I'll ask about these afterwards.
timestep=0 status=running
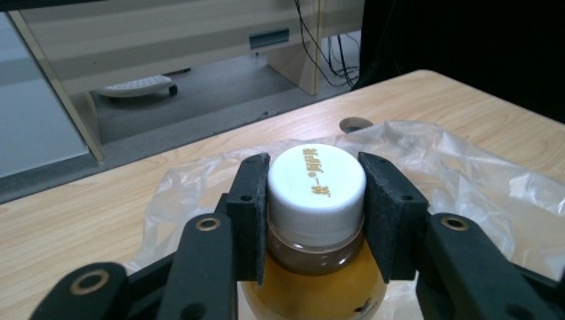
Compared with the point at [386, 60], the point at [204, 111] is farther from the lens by 0.2 meters.
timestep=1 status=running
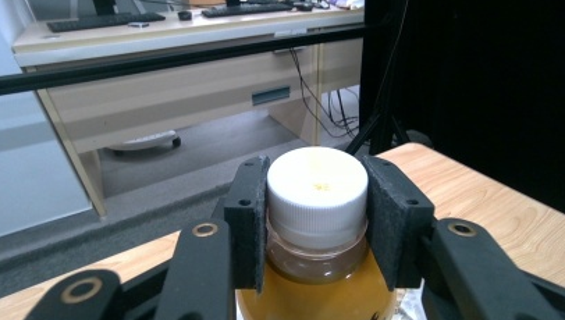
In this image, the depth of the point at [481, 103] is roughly 1.3 meters.
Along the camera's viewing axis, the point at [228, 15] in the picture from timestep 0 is 1.2 meters out.
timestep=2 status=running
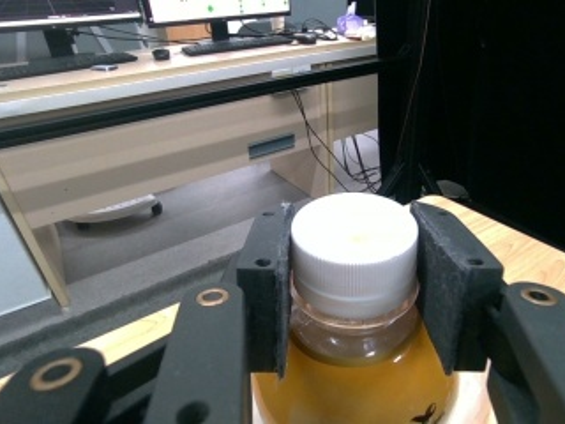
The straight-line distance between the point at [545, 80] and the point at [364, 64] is 0.6 meters.
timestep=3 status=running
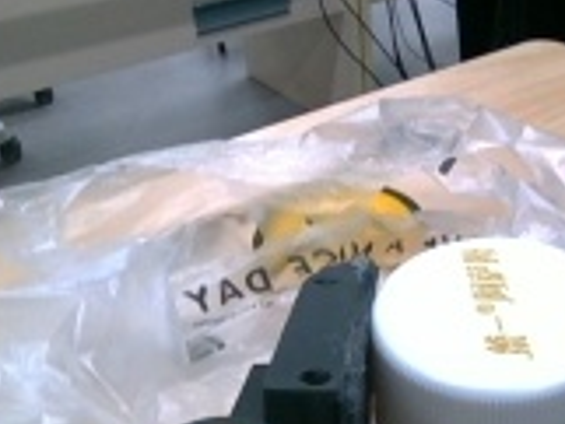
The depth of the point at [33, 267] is 0.3 meters.
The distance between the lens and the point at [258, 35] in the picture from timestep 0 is 1.4 meters.
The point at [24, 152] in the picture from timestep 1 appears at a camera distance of 1.1 meters.
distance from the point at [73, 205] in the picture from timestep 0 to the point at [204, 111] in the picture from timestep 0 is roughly 1.4 meters
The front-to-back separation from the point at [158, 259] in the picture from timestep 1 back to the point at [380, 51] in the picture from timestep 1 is 1.0 meters.
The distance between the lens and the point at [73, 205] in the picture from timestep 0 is 0.3 meters.
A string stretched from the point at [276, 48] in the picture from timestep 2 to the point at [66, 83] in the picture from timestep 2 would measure 0.8 meters.
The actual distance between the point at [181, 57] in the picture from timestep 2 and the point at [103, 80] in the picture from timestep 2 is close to 0.3 meters.
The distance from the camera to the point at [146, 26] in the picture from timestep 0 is 1.1 meters.
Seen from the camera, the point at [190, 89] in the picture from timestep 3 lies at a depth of 2.2 meters.
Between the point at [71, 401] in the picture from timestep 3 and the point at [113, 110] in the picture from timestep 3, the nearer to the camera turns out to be the point at [71, 401] in the picture from timestep 3.
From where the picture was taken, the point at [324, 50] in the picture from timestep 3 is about 1.9 meters away.
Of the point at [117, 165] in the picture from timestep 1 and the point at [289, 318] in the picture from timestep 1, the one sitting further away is the point at [117, 165] in the picture from timestep 1.
